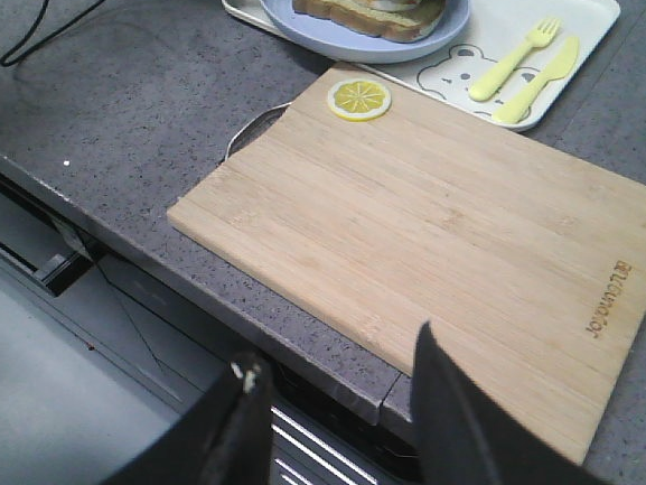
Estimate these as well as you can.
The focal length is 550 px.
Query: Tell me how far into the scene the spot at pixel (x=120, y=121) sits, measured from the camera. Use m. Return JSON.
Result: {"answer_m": 0.516}
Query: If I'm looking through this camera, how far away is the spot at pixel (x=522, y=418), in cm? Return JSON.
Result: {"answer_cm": 32.8}
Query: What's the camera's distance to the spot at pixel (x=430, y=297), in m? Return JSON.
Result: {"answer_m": 0.379}
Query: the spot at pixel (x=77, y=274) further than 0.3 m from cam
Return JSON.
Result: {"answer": true}
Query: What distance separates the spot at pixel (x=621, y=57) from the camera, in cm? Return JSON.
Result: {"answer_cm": 56.6}
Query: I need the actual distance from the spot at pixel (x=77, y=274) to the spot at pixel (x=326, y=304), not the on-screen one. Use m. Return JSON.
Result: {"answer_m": 0.443}
